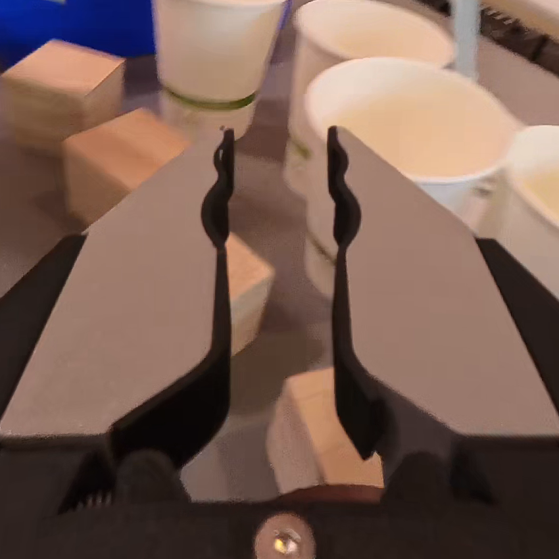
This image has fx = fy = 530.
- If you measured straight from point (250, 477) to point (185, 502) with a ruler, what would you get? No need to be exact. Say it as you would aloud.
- seven inches
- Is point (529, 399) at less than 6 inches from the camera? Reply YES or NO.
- YES
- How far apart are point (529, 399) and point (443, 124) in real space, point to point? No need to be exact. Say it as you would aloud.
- eight inches
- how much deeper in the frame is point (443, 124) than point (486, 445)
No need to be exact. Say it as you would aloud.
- seven inches
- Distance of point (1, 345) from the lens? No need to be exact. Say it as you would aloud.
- three inches
